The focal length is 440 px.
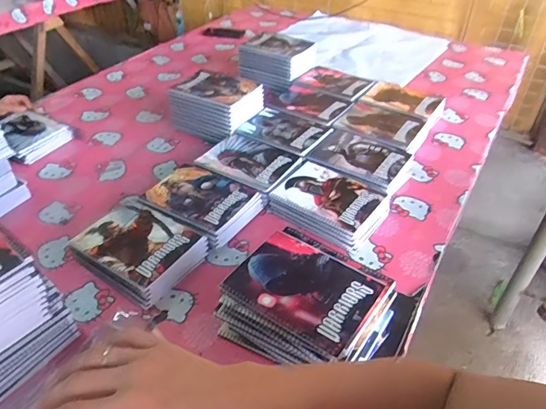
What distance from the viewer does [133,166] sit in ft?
3.582

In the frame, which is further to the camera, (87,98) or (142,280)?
(87,98)

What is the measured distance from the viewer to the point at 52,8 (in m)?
2.347

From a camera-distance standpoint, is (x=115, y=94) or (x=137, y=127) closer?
(x=137, y=127)

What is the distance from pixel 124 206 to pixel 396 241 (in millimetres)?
553

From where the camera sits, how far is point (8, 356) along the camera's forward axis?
1.944 feet

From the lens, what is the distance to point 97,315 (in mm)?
735

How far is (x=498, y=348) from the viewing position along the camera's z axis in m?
1.812

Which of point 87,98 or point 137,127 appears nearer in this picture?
point 137,127

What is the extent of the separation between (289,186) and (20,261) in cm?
55.1

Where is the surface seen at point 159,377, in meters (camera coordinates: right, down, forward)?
(-0.077, 0.117, 0.293)

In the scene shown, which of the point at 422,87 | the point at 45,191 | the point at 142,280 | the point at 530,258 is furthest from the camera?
the point at 530,258

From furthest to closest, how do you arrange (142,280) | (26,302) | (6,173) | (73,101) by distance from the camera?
(73,101)
(6,173)
(142,280)
(26,302)

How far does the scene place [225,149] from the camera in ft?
3.412

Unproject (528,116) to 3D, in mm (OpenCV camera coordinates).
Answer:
(1258, -437, 2174)

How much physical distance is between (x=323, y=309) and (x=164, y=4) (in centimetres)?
225.9

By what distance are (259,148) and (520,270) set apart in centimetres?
136.7

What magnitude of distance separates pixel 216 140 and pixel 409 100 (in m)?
0.608

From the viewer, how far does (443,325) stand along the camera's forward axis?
186.2 centimetres

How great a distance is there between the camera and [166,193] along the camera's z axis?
909 mm

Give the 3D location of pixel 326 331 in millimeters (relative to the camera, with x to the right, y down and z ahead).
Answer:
(72, 170, 584)

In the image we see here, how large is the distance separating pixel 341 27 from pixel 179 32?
1079mm

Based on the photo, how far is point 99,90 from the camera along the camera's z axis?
141.3 centimetres
